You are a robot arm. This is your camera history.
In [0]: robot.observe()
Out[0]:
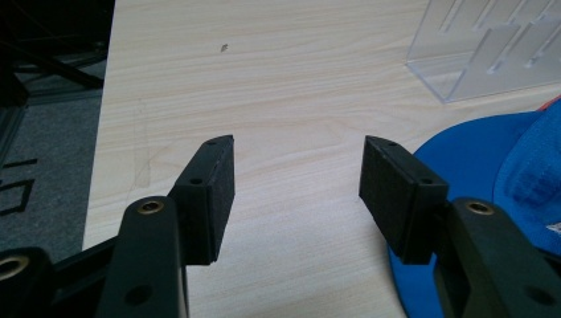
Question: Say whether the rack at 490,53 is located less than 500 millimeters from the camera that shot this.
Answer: Yes.

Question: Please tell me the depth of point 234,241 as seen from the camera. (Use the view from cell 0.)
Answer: Approximately 167 millimeters.

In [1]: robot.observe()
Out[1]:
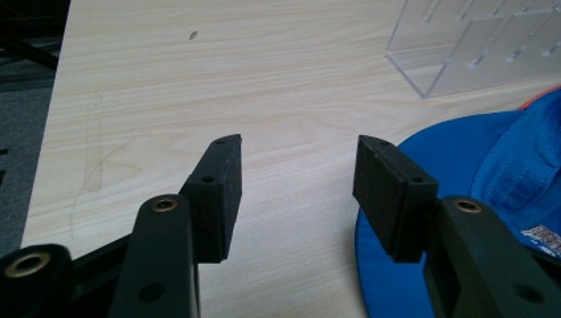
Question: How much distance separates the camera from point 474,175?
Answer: Approximately 165 millimeters.

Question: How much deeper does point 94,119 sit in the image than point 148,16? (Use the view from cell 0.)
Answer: Approximately 701 millimeters.

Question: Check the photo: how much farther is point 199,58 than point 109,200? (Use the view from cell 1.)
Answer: Approximately 83 millimeters.

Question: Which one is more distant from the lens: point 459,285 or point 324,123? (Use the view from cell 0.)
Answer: Point 324,123.

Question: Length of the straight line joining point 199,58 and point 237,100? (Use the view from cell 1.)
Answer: Approximately 62 millimeters.

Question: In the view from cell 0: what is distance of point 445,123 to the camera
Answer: Approximately 236 millimeters.

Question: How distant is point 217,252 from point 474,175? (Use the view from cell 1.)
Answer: Approximately 154 millimeters.

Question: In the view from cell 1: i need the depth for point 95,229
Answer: Approximately 156 millimeters.

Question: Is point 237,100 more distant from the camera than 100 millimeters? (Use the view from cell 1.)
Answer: Yes.

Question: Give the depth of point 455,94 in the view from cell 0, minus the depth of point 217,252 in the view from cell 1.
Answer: 159 millimeters.

